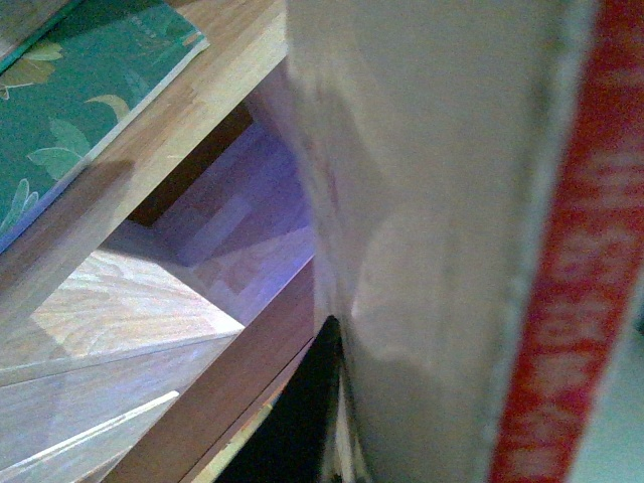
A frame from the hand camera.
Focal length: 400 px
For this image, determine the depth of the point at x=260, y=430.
63mm
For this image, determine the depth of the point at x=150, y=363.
481mm
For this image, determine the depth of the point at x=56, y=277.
217mm
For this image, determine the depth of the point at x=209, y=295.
772mm
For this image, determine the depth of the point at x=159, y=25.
205mm
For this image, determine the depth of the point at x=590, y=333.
50mm
